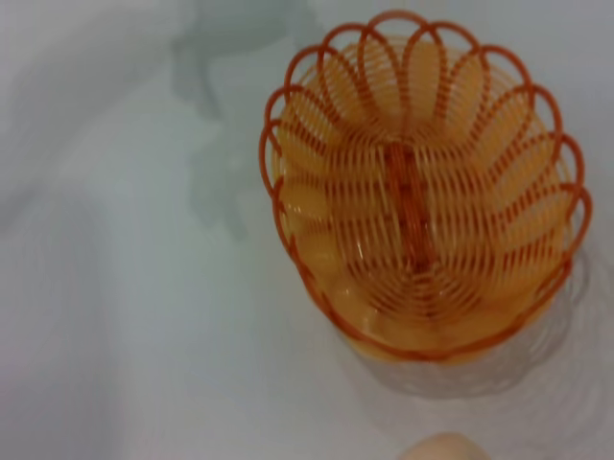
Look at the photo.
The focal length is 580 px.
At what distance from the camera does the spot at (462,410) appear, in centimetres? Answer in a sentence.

The range from the camera to the spot at (462,410) is 26.3 centimetres.

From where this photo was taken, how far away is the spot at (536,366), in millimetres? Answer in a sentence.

The camera sees the spot at (536,366) at a depth of 272 millimetres.

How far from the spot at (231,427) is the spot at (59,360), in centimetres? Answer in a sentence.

A string stretched from the spot at (59,360) to the spot at (231,427) would measure 9.1 centimetres.

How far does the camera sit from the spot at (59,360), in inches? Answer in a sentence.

The distance from the camera to the spot at (59,360) is 11.1 inches.

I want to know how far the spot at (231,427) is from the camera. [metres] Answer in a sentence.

Along the camera's viewing axis, the spot at (231,427) is 0.262 metres out.

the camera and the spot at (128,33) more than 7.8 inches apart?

Yes.

